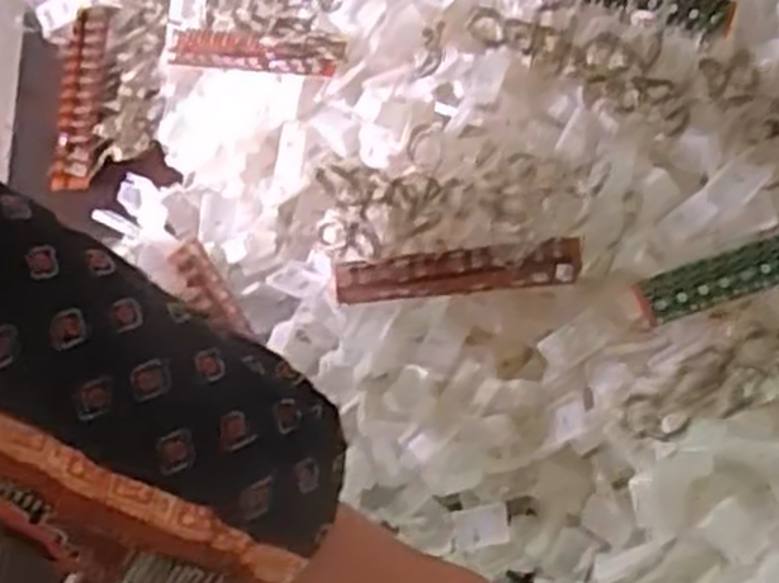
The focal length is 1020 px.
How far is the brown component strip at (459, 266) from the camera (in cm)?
48.8
